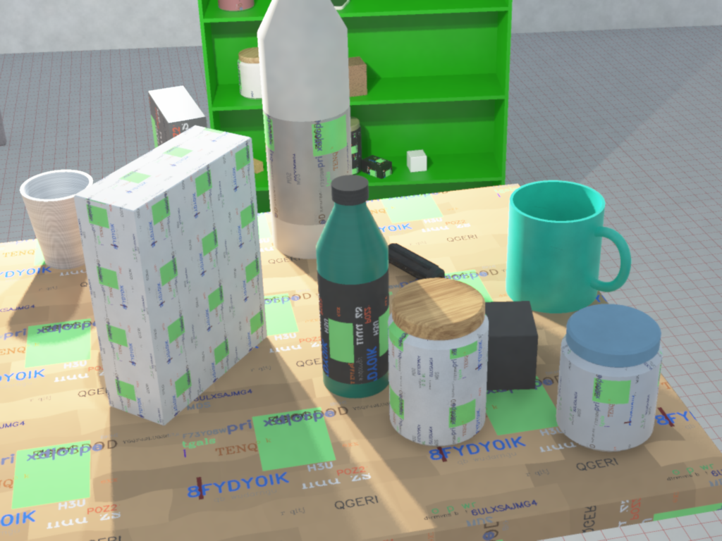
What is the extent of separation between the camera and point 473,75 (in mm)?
2901

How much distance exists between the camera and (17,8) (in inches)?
174.25

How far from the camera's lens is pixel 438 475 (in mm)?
893

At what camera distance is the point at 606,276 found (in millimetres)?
2891

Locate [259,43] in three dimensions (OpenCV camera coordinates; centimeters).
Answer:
(-9.8, -22.1, 111.1)

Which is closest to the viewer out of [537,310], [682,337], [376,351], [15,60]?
[376,351]

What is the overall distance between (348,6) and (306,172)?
5.373 ft

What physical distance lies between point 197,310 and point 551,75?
3374mm

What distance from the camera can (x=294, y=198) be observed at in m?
1.166

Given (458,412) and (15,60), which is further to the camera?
(15,60)

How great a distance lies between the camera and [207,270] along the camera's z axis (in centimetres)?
95.9

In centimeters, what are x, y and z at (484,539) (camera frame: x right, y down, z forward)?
(9.2, 20.2, 85.5)

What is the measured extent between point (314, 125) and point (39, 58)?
3611 mm

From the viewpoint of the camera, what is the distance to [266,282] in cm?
115.9

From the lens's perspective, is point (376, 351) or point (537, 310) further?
point (537, 310)

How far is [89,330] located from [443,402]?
1.249ft

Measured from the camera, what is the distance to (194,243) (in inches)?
36.74
